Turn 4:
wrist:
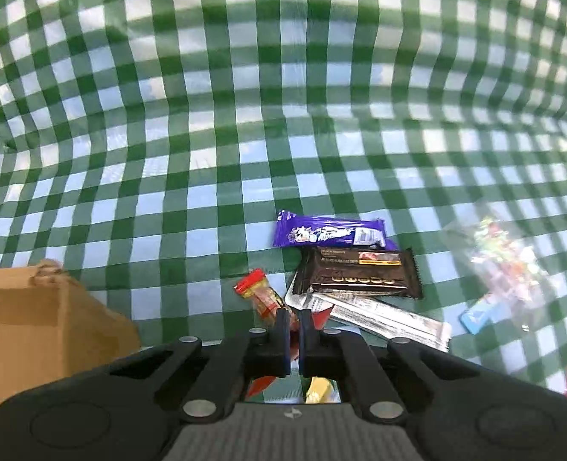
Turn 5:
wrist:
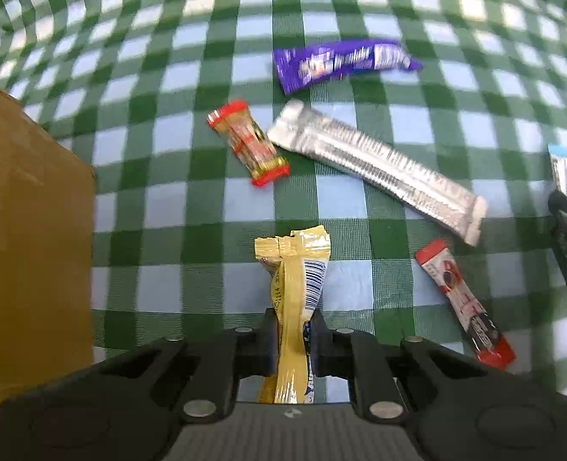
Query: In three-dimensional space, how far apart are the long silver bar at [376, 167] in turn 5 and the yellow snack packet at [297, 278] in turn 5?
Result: ~9.1 centimeters.
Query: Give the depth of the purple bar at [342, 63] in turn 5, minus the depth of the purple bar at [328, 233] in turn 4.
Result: -9.2 centimeters.
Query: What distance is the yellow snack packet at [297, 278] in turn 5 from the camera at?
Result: ~14.7 centimeters.
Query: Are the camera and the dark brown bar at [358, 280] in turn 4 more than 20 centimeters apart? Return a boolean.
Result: True
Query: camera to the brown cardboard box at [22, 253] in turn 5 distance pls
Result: ~12.9 centimeters.
